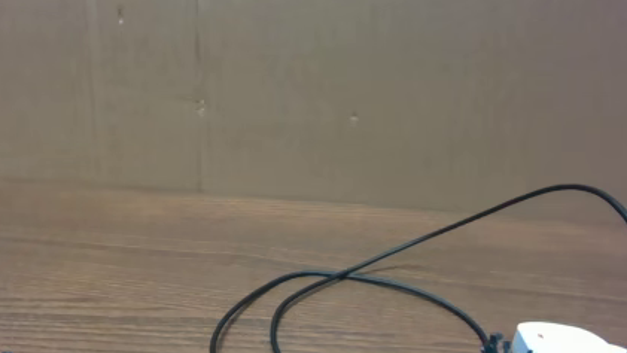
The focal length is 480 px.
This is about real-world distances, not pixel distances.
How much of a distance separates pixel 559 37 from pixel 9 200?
68.9 centimetres

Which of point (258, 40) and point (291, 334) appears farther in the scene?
point (258, 40)

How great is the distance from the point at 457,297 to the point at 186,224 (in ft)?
1.005

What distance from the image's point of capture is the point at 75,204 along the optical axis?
59.4 cm

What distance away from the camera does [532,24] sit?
1.855ft

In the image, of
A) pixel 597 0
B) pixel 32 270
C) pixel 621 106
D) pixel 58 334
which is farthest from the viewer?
pixel 621 106

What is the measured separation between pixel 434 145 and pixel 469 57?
107 millimetres

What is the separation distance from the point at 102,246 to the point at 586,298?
483 mm

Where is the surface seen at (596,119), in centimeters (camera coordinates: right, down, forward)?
(31.7, -6.3, 59.7)

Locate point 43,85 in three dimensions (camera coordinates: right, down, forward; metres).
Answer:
(-0.363, -0.124, 0.615)

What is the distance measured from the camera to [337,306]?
0.433 m

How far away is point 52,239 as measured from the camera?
0.508 m

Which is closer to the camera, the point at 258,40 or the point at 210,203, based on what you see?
the point at 258,40

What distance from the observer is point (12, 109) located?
628mm

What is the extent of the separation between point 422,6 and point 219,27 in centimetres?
23.2

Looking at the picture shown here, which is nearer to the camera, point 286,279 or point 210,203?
point 286,279

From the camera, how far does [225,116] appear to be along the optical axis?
618mm

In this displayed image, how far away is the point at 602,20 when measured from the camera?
561 mm

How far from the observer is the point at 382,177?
63.4 centimetres

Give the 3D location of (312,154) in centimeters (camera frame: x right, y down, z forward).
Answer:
(-0.4, -2.8, 62.7)

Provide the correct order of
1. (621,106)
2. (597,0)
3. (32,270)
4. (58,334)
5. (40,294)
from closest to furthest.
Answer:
(58,334)
(40,294)
(32,270)
(597,0)
(621,106)

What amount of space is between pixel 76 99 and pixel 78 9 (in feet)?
0.373

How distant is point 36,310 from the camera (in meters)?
0.389
